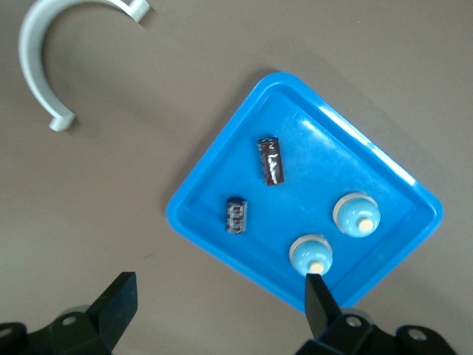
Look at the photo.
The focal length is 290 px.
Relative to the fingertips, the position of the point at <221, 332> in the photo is lower.
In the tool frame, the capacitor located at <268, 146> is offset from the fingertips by 1.9 inches to the right, 3.5 inches up and 8.5 inches forward.
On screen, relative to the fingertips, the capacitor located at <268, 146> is higher.
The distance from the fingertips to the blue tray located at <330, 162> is 11.6 inches.
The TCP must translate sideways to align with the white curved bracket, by 8.5 inches to the left.
